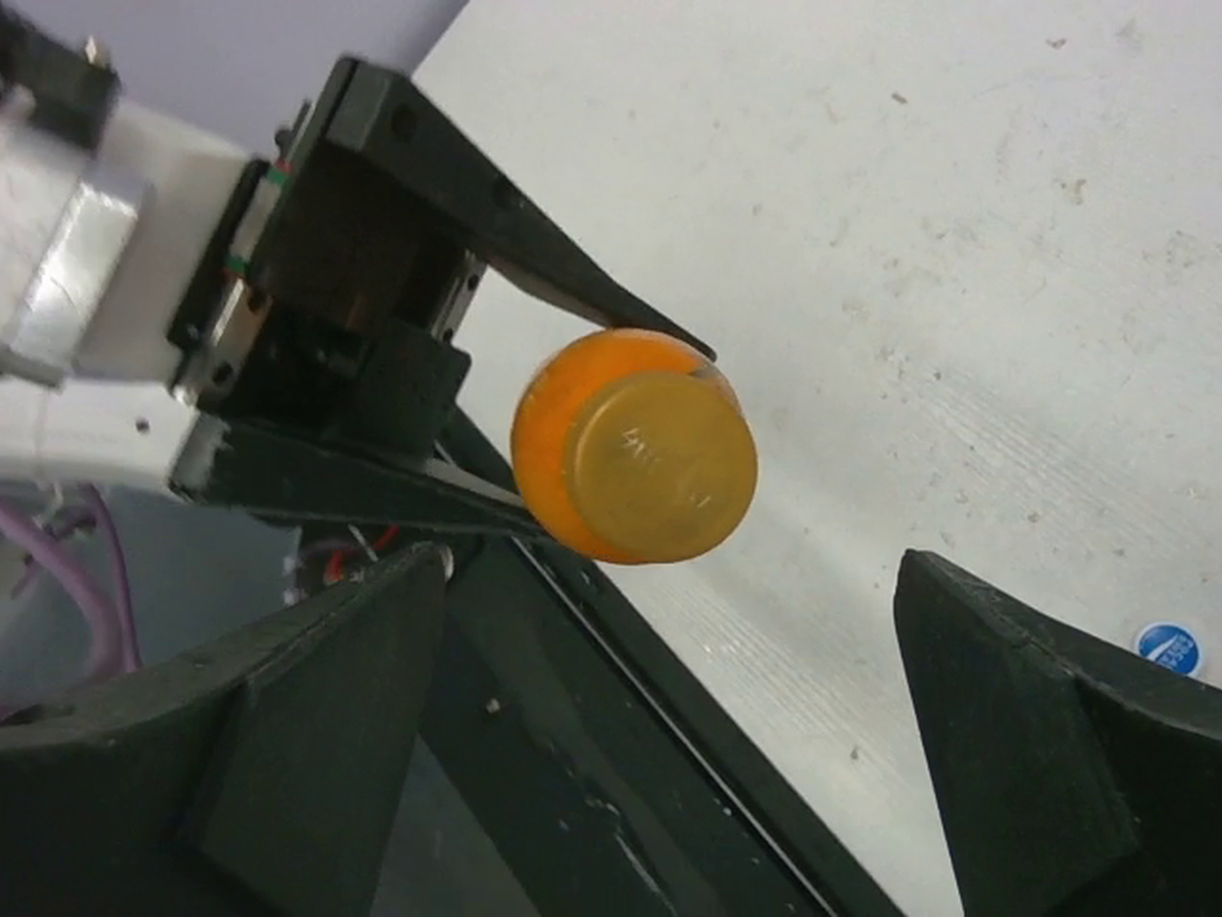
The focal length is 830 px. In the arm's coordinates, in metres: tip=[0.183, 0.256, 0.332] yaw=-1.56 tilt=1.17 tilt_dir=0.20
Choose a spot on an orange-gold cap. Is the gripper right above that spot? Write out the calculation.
Orange-gold cap: at (631, 440)
Spot straight below the gripper: (932, 636)
Error right in the picture ≈ -0.011 m
Error up in the picture ≈ 0.025 m
Picture right, in the arm's axes = (cos(yaw), sin(yaw)) = (cos(-1.56), sin(-1.56)) = (0.011, -1.000)
Picture up, in the arm's axes = (-sin(yaw), cos(yaw)) = (1.000, 0.011)
Move = error right * picture right + error up * picture up = -0.011 * (0.011, -1.000) + 0.025 * (1.000, 0.011) = (0.025, 0.011) m
Goal = tip + move = (0.183, 0.256) + (0.025, 0.011) = (0.208, 0.267) m
Distance to move = sqrt(0.025^2 + 0.011^2) = 0.027 m
Lined up (within 0.02 m)? 0.027 >= 0.02, so no
